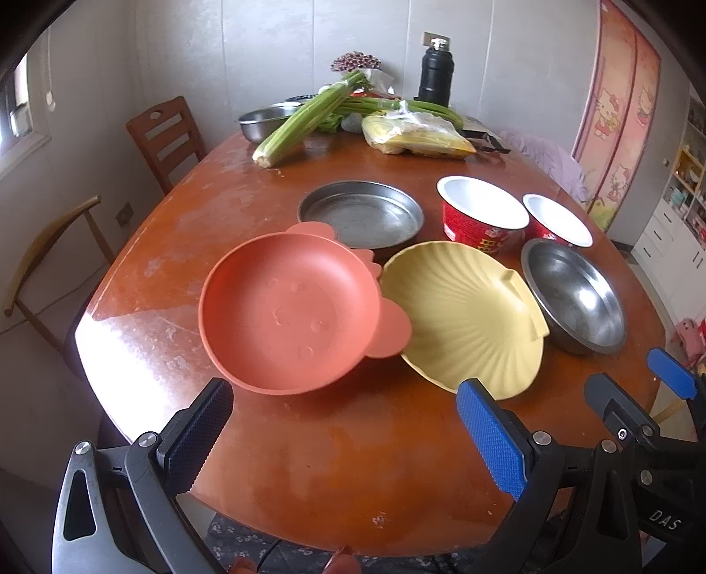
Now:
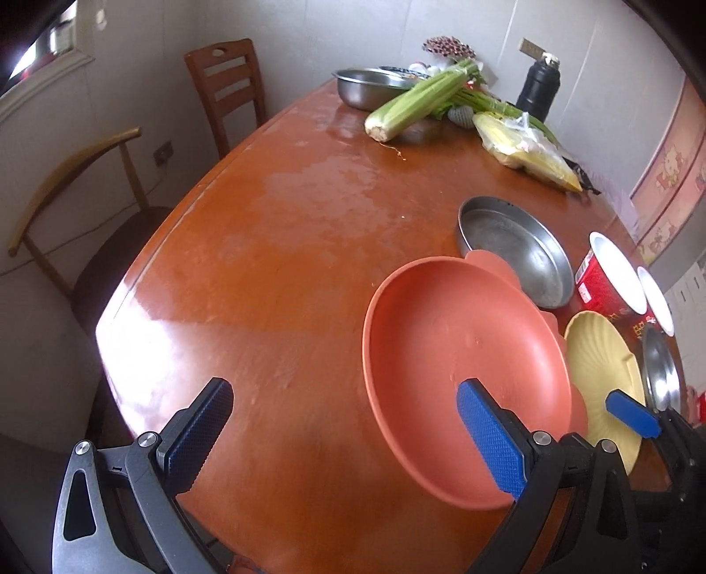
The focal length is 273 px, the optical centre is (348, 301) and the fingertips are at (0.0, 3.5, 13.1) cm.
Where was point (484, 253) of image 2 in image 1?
[307, 223]
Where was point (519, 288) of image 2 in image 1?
[332, 239]
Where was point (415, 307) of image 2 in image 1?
[250, 273]
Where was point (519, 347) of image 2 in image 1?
[334, 282]
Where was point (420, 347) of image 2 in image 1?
[254, 303]
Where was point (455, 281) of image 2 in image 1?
[280, 248]
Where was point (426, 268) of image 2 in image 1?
[254, 245]
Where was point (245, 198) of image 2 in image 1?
[162, 235]
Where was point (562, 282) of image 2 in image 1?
[417, 228]
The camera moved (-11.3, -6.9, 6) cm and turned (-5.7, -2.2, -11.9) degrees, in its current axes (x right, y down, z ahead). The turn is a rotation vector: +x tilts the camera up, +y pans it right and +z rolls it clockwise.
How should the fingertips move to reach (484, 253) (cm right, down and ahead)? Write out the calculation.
Same point in image 1: (307, 223)
Lens distortion: too large to triangulate
Estimated depth ≈ 18.3 cm
Right of the camera ≈ 10.1 cm
Down from the camera ≈ -3.6 cm
From the fingertips = (right, down, depth) − fingertips = (10.1, -3.6, 18.3) − (0.0, 3.5, 13.1) = (10.1, -7.1, 5.2) cm
Between the fingers? no
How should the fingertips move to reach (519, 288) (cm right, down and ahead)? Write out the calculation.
Same point in image 1: (332, 239)
Lens distortion: too large to triangulate
Estimated depth ≈ 16.9 cm
Right of the camera ≈ 12.3 cm
Down from the camera ≈ -1.0 cm
From the fingertips = (right, down, depth) − fingertips = (12.3, -1.0, 16.9) − (0.0, 3.5, 13.1) = (12.3, -4.5, 3.8) cm
Between the fingers? no
